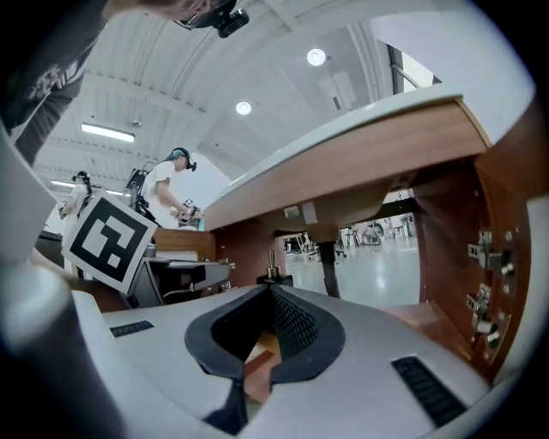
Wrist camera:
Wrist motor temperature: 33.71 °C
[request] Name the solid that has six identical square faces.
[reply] A solid with six identical square faces is a cube.
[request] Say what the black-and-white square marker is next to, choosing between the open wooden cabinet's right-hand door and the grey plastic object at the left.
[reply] The black-and-white square marker is next to the grey plastic object at the left.
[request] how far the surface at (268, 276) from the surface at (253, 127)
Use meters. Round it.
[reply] Approximately 6.6 meters.
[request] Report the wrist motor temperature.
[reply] The wrist motor temperature is 33.71 °C.
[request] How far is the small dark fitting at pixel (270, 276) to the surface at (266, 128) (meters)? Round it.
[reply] Approximately 6.6 meters.
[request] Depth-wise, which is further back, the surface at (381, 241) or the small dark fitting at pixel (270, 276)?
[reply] The surface at (381, 241).
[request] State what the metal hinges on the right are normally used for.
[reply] They are normally used to let a cabinet door swing open and closed.
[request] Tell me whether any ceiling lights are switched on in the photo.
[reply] Yes, there are ceiling lights switched on.
